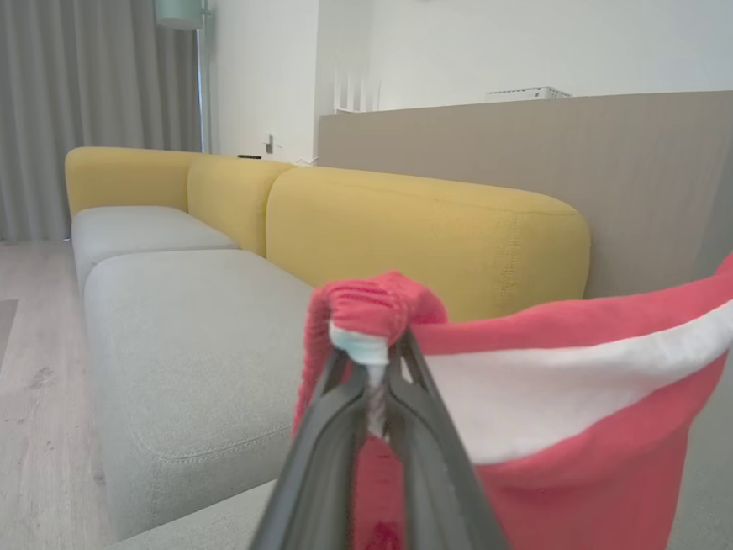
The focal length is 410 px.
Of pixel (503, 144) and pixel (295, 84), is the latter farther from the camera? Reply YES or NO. YES.
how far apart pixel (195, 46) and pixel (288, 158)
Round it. 6 ft.
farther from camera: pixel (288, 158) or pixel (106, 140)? Pixel (106, 140).
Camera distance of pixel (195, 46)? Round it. 10 ft.
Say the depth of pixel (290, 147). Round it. 7 ft.
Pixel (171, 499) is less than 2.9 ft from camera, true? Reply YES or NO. YES.
